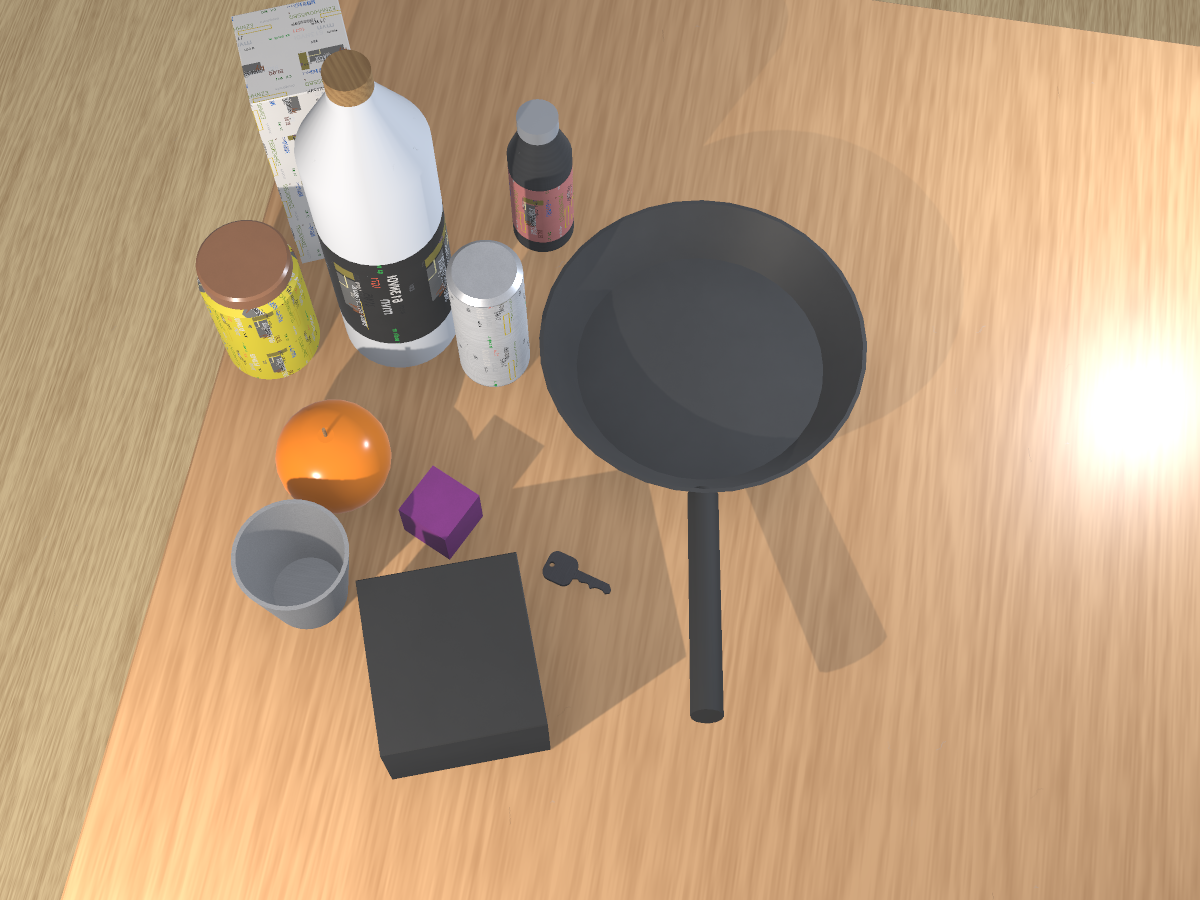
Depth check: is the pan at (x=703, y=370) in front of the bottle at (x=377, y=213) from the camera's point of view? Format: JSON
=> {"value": false}
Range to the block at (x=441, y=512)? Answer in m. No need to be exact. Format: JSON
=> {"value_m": 1.2}
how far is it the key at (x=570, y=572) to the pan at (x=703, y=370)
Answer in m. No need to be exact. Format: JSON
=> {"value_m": 0.2}
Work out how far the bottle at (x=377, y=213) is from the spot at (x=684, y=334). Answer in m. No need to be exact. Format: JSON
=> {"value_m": 0.3}
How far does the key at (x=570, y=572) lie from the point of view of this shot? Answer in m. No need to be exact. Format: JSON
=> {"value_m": 1.2}
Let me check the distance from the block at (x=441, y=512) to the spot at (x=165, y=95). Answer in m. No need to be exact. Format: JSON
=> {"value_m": 1.1}
